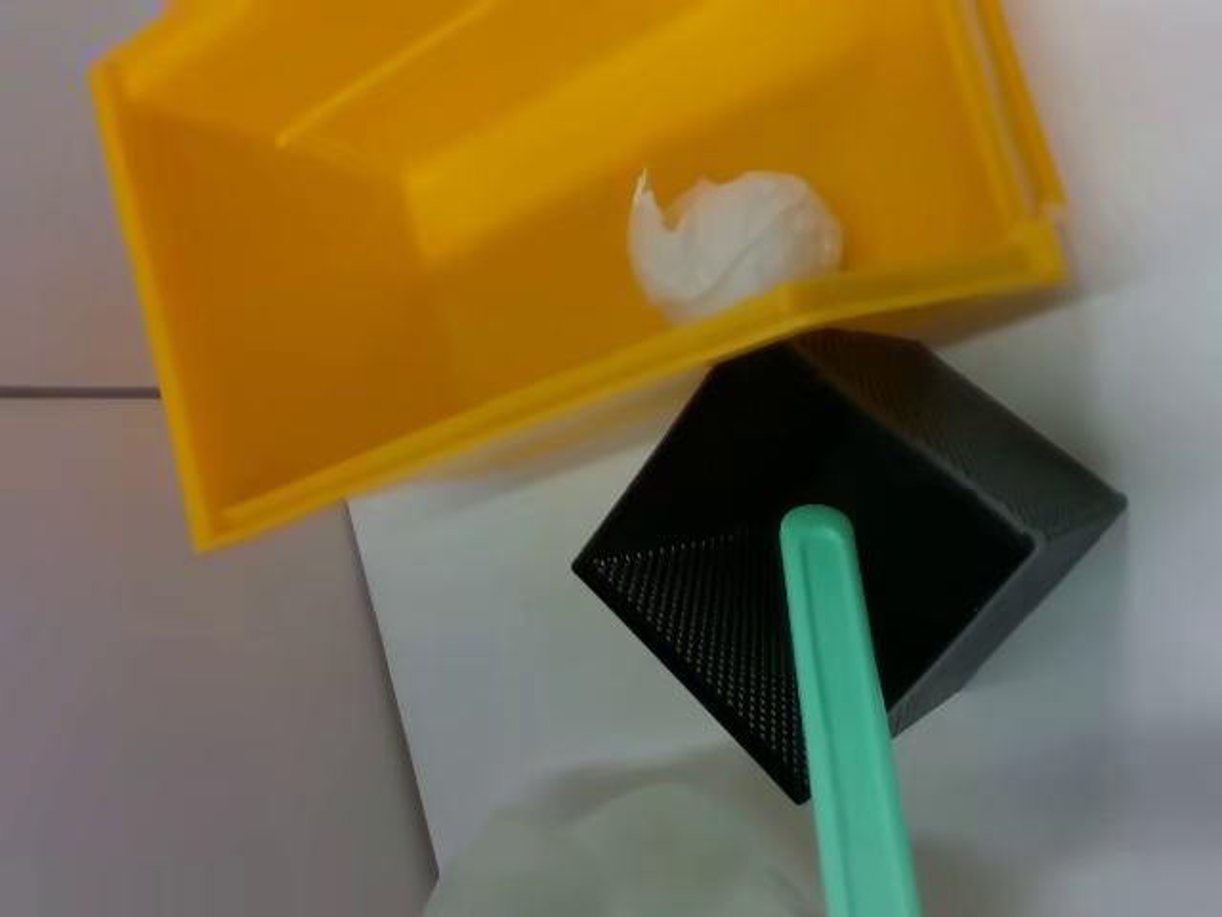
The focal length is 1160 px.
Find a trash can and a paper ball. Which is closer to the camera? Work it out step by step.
Trash can: at (289, 308), depth ≈ 34.9 cm
Paper ball: at (736, 237), depth ≈ 29.5 cm
Compare the depths: 29.5 < 34.9
Closer to the camera: paper ball
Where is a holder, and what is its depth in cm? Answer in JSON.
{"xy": [955, 480], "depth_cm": 21.3}
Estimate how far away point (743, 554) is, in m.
0.291
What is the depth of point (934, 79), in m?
0.317
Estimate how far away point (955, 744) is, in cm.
32.9
